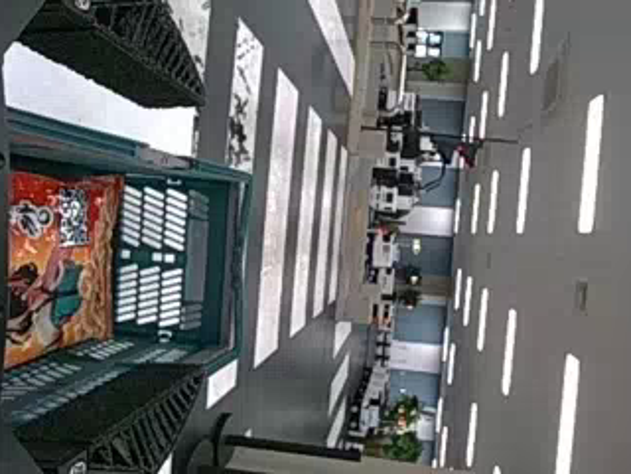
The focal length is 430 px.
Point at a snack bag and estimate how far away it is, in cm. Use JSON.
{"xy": [64, 212], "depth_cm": 36.0}
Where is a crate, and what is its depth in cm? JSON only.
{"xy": [184, 206], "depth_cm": 47.0}
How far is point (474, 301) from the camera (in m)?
9.704
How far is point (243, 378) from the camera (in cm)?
300.0
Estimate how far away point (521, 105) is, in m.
6.932
